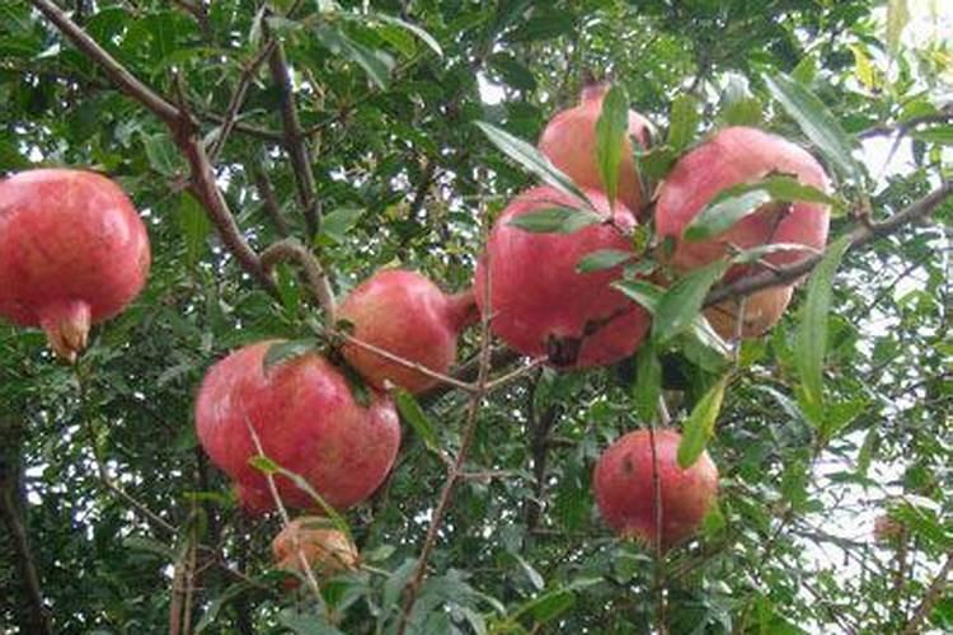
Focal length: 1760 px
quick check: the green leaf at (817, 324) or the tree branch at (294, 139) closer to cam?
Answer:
the green leaf
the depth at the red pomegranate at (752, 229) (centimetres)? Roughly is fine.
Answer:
77 centimetres
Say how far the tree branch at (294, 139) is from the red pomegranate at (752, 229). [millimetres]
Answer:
348 millimetres
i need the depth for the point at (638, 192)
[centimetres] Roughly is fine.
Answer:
83 centimetres
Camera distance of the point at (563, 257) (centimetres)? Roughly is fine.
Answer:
78 centimetres
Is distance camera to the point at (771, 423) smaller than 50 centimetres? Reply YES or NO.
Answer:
NO
